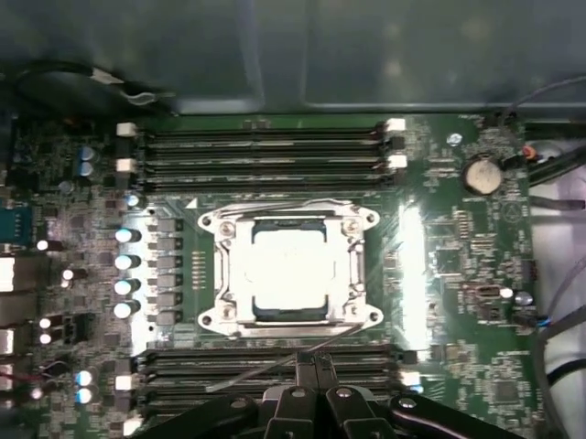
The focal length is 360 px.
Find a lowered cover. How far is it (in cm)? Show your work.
Position in the image: (230, 275)
Opposite edges: (214, 272), (362, 266)
Size in the image = √((362 - 214)² + (272 - 266)²) = 148 px
Physical size ≈ 8.3 cm
Depth = focal length × physical size / size in the image = 360 × 8.3 / 148 = 20.2 cm
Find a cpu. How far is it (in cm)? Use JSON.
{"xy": [288, 271], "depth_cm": 20.0}
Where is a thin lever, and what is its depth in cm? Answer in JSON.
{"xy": [249, 374], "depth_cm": 19.8}
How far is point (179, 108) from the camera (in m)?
0.21
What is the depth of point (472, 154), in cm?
21.5
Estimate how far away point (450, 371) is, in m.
0.20
